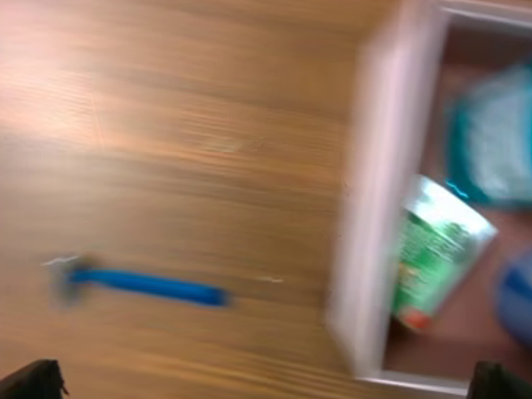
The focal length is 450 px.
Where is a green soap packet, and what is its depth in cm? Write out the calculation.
Position in the image: (449, 232)
Edge pixels: (394, 291), (460, 200)
Apparent size = √((460 − 394)² + (291 − 200)²) = 112 px
Actual size ≈ 7.3 cm
Depth = focal length × actual size / apparent size = 450 × 7.3 / 112 = 29.3 cm
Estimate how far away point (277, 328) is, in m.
0.32
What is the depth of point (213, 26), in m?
0.30
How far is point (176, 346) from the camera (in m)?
0.31
